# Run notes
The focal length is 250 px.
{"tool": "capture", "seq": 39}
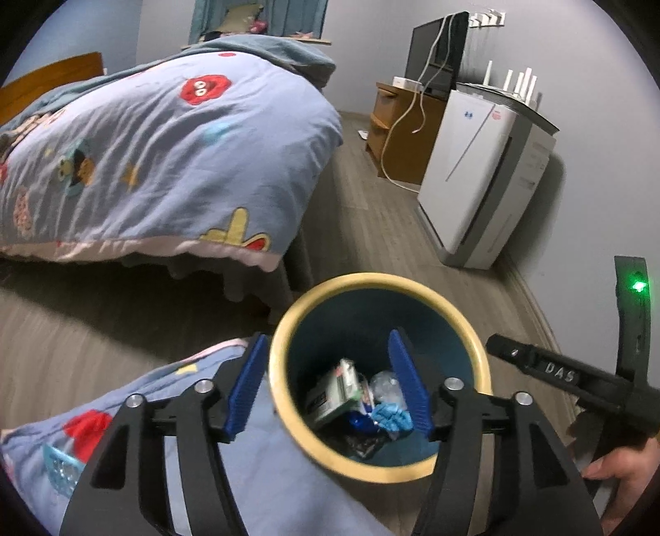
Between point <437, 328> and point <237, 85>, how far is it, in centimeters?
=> 45.7 cm.
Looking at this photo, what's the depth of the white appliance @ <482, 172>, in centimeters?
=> 59.2 cm.
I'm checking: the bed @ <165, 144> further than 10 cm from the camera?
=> Yes.
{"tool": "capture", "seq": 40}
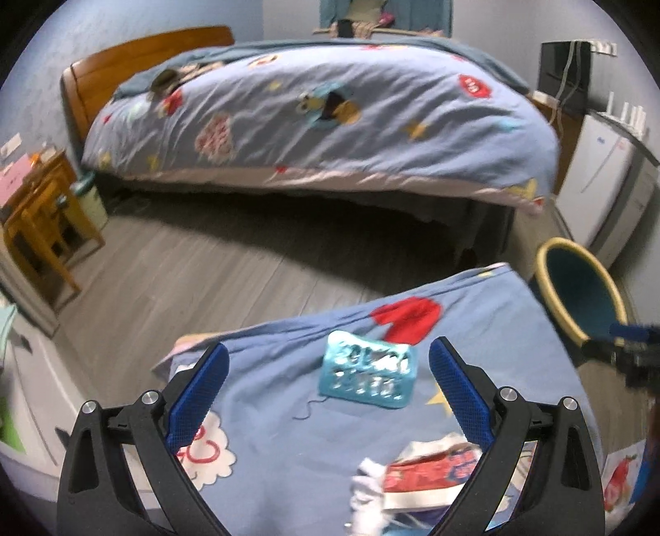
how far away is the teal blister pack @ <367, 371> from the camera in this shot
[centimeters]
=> 24.5 cm.
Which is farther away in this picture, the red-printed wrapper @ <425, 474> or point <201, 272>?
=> Point <201, 272>.
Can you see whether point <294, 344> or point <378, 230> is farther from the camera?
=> Point <378, 230>.
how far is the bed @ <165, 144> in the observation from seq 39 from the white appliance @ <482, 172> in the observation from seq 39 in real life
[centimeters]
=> 74.6 cm.
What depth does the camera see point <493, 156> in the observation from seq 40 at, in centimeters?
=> 33.1 cm.
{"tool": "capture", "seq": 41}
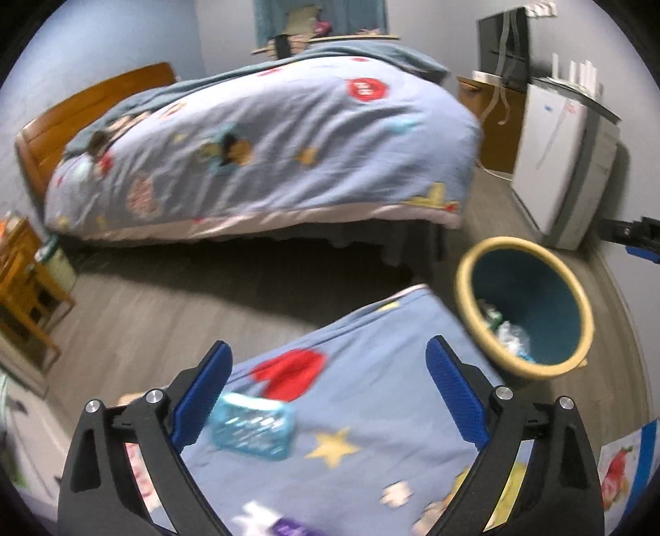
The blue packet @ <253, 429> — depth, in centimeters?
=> 23.3 cm.
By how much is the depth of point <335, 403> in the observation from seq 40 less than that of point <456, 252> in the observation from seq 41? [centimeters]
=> 49.5 cm.
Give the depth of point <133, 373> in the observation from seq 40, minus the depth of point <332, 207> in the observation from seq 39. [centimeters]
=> -50.9 cm.
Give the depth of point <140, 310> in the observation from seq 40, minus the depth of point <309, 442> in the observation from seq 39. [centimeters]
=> 40.2 cm.
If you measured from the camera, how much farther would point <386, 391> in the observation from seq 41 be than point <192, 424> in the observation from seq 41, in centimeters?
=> 19.9 cm.
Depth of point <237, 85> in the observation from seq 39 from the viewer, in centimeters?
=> 27.5 cm.
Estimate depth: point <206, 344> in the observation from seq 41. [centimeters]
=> 59.0 cm.
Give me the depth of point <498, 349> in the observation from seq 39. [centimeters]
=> 17.1 cm.
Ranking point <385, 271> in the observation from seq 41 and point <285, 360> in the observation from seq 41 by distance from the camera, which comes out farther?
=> Point <385, 271> in the observation from seq 41.
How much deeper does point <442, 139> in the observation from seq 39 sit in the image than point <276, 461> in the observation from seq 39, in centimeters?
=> 60.6 cm.
